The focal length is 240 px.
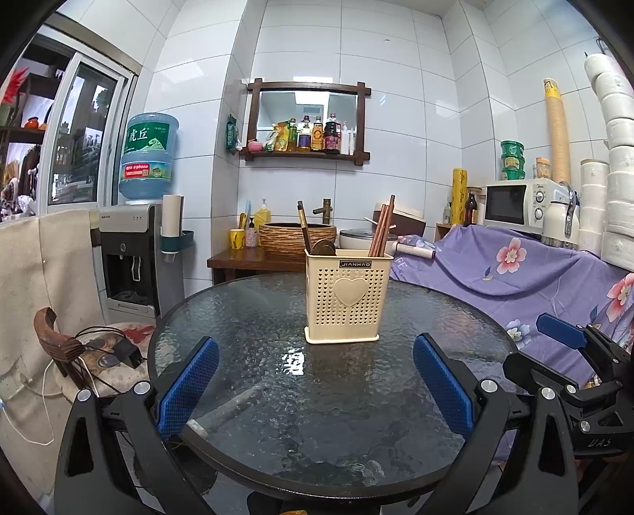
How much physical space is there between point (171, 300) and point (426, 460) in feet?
3.713

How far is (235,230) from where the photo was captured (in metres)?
1.284

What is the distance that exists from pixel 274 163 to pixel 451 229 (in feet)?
3.690

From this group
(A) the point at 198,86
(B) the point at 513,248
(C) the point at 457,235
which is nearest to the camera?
(B) the point at 513,248

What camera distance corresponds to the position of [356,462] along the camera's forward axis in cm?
17.9

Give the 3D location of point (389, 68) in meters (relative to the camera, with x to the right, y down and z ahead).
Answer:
(0.505, -1.374, 1.215)

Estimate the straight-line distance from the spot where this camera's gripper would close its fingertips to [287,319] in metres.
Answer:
0.386

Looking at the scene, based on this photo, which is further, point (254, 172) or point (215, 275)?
point (254, 172)

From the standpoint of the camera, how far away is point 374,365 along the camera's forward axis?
1.152 feet

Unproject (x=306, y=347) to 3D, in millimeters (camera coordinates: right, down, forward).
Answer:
(-17, 138, 402)

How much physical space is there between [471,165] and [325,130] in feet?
3.204

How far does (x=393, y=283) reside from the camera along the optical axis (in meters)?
0.798

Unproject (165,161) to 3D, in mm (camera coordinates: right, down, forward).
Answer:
(-658, -460, 838)

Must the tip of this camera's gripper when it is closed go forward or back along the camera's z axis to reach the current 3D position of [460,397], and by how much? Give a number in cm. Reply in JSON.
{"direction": "back", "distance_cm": 6.7}

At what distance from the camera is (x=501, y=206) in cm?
94.1

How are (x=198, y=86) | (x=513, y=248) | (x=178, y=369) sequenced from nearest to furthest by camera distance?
(x=178, y=369) → (x=513, y=248) → (x=198, y=86)

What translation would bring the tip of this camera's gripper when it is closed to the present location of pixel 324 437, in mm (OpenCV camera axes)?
(9, 148, 84)

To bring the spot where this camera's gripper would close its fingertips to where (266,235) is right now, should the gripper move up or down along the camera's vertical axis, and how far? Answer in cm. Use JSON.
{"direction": "up", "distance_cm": 17.8}

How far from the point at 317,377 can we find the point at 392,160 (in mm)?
1427

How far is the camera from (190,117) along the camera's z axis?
3.008 ft

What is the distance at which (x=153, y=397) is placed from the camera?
2.49 inches

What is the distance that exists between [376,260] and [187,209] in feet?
3.275

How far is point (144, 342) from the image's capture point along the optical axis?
1.630ft

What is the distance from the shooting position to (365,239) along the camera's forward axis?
3.398 feet

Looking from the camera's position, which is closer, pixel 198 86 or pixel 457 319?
pixel 457 319

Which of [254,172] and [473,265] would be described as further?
[254,172]

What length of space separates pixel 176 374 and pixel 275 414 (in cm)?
21.2
